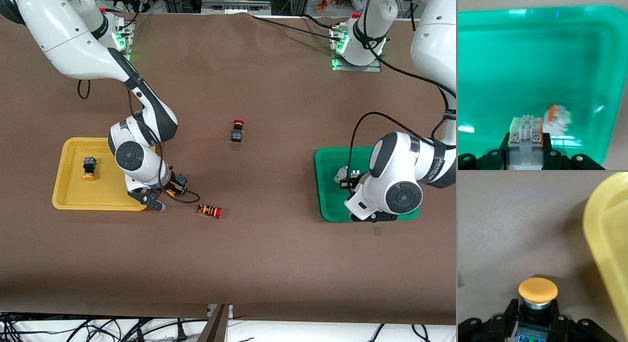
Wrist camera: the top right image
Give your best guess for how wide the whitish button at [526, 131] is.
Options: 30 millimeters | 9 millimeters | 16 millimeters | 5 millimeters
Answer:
30 millimeters
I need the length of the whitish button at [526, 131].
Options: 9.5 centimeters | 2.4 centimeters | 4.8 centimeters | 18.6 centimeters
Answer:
4.8 centimeters
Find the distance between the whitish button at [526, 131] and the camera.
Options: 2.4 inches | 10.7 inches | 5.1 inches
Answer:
5.1 inches
